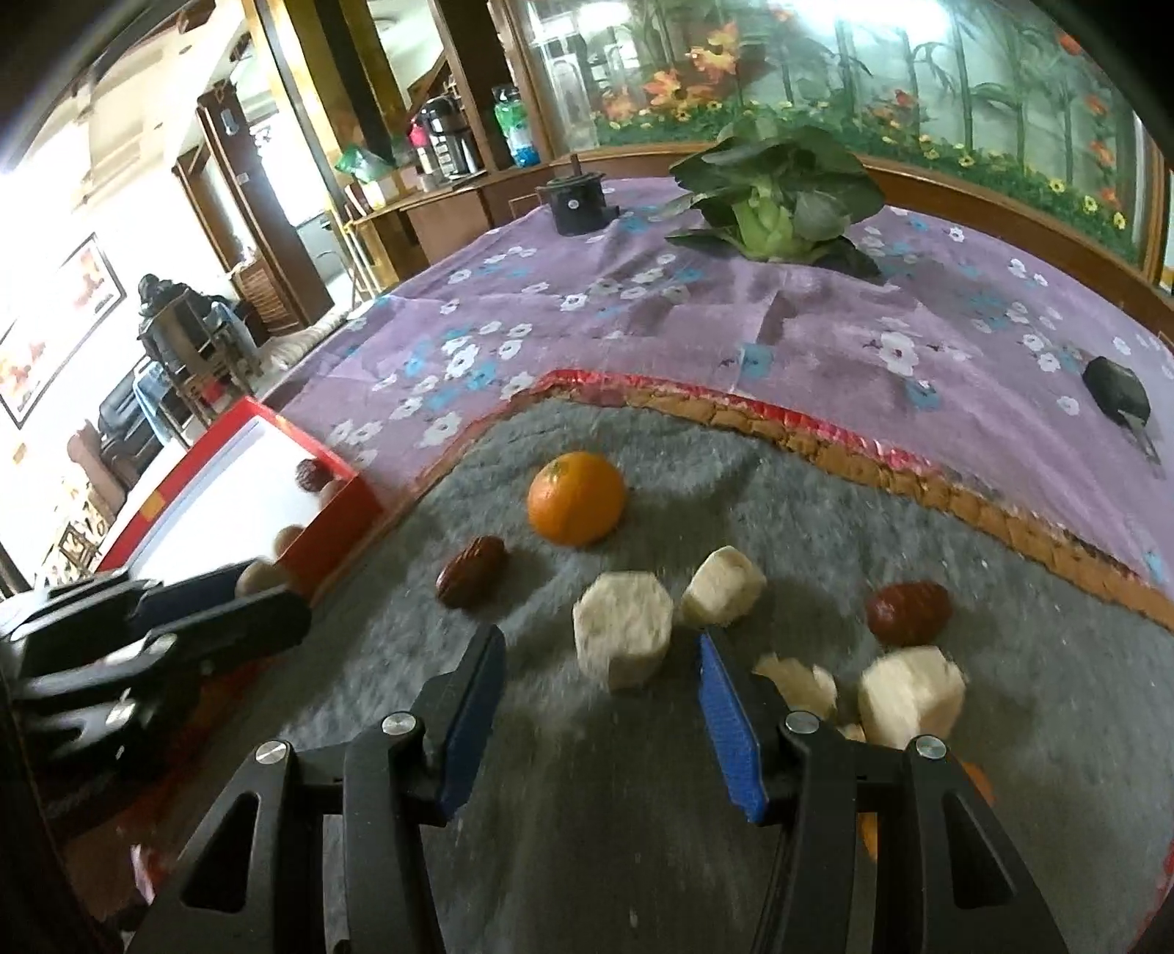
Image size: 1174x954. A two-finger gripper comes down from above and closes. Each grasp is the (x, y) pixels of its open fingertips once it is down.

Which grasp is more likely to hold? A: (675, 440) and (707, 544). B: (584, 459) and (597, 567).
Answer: B

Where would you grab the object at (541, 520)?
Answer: [[517, 580], [635, 449]]

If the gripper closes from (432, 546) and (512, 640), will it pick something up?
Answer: Yes

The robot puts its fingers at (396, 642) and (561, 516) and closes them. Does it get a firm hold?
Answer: No

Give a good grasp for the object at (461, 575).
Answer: [[448, 545], [522, 608]]

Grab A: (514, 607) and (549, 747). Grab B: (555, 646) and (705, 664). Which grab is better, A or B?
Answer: B

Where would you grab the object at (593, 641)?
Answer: [[632, 741], [646, 558]]

